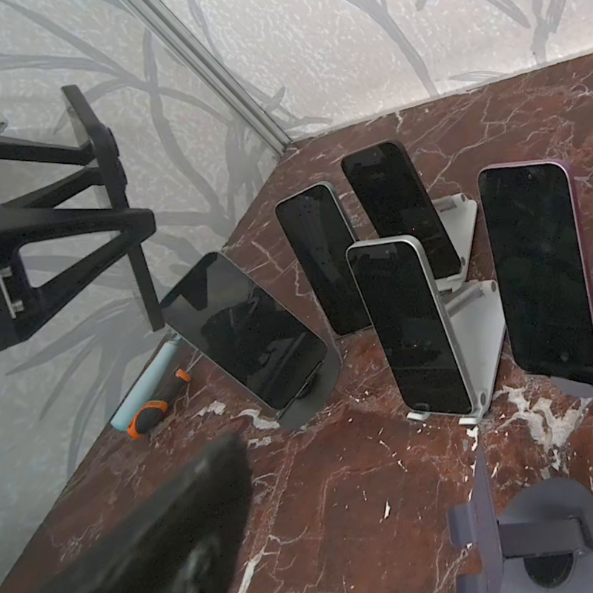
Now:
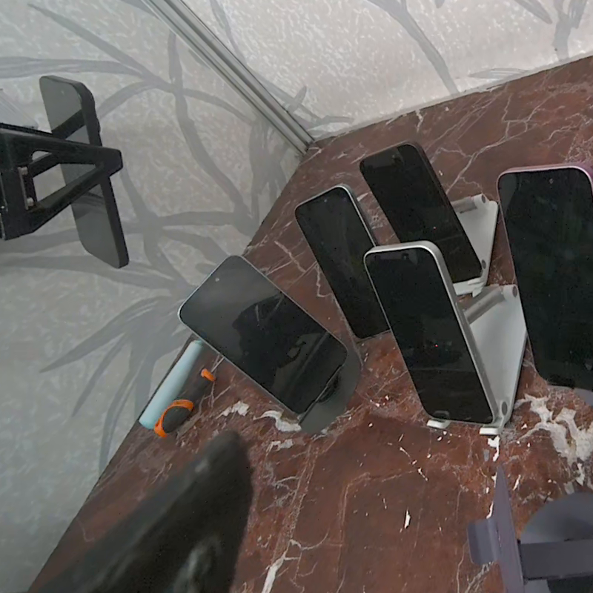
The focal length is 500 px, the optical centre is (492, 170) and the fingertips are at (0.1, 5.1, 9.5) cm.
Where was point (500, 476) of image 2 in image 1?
[479, 464]
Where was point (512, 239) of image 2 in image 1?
[491, 235]
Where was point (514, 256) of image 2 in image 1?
[493, 251]
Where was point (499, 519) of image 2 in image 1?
[478, 503]
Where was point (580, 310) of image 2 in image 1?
[556, 303]
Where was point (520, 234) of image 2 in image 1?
[499, 230]
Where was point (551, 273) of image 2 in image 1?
[530, 267]
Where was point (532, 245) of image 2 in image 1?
[511, 240]
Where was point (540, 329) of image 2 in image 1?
[518, 322]
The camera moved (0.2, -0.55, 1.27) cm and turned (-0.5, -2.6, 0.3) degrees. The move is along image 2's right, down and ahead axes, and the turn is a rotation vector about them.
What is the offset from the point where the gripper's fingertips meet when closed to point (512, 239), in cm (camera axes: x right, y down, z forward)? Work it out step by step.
Match in image 1: (491, 235)
Lens distortion: small
Without the rotation = (491, 235) rotated by (0.5, 2.6, -0.3) degrees = (514, 231)
Shift in y = 231 - 239 = -8 px, too small to triangulate
Depth: about 34.1 cm
Right of the camera: about 1.3 cm
Down from the camera: about 4.4 cm
Offset = (right, down, depth) - fingertips = (1.3, 4.4, 34.1) - (0.1, 5.1, 9.5) = (1.2, -0.7, 24.6) cm
Between the fingers? no
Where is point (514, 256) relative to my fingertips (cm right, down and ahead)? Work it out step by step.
Match in image 1: (493, 251)
Lens distortion: small
Without the rotation = (493, 251) rotated by (0.5, 2.6, -0.3) degrees = (516, 247)
Shift in y = 247 - 256 = -9 px, too small to triangulate
Depth: about 34.4 cm
Right of the camera: about 1.5 cm
Down from the camera: about 5.5 cm
Offset = (right, down, depth) - fingertips = (1.5, 5.5, 34.4) - (0.1, 5.1, 9.5) = (1.4, 0.4, 24.9) cm
Between the fingers? no
